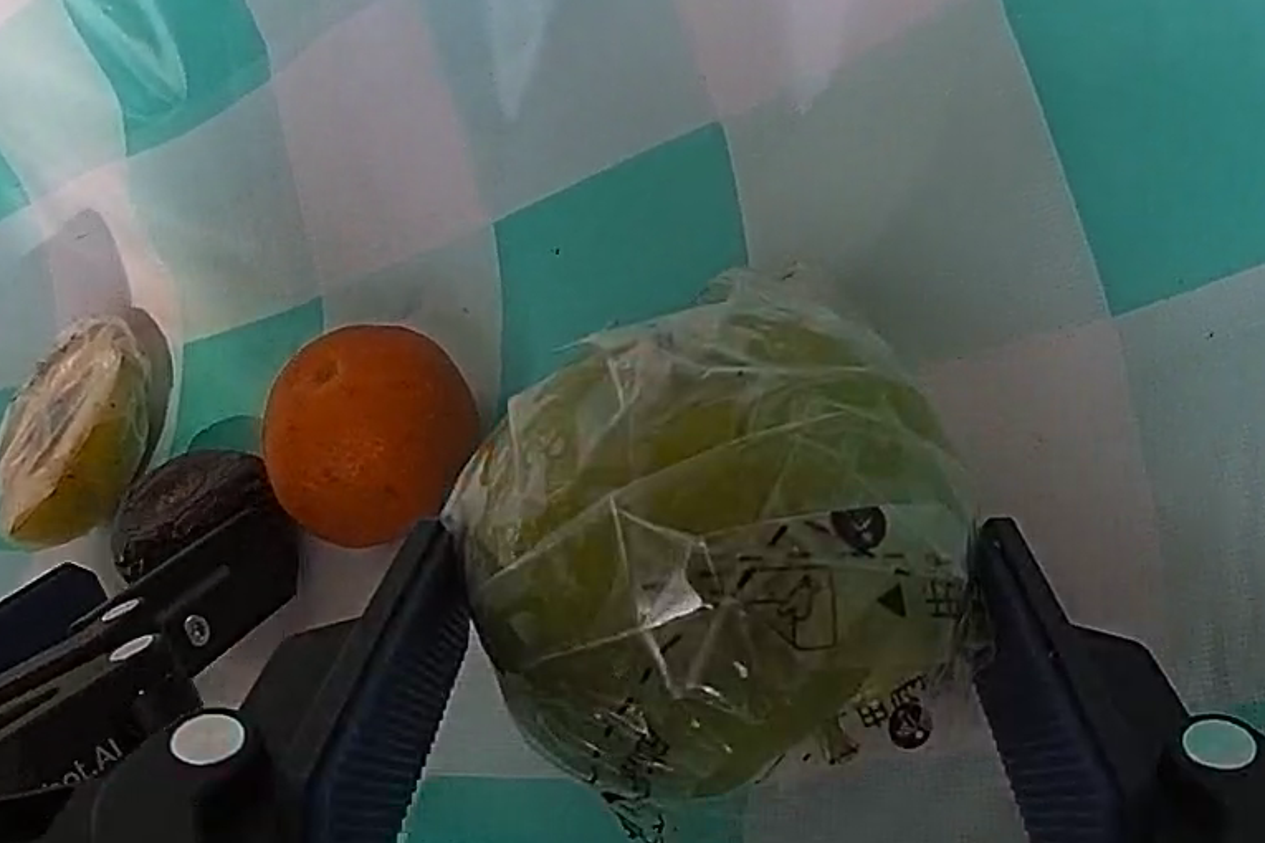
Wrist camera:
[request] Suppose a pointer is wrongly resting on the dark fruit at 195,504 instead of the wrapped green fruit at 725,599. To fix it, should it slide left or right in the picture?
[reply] right
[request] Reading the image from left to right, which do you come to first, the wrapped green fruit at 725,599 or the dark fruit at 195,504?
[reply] the dark fruit
